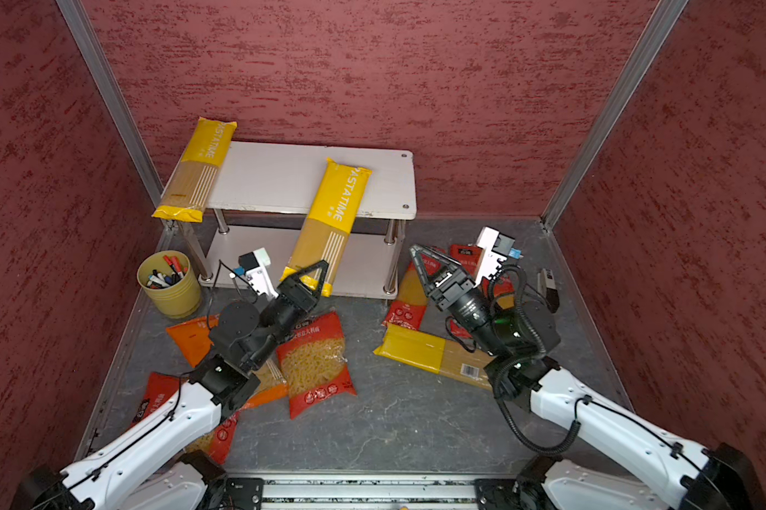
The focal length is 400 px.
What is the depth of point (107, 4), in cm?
81.0
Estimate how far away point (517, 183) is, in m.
1.164
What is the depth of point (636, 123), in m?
0.914
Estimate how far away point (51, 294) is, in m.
0.769
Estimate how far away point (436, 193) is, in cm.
119.3
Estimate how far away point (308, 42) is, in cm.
85.2
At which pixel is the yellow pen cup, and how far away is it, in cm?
(168, 277), 98.0 cm
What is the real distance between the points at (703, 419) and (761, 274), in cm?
29.6
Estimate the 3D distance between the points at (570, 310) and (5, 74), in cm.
129.4
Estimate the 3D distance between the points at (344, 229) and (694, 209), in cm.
67.4
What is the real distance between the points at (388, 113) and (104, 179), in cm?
69.9
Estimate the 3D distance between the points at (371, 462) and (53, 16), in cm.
107.6
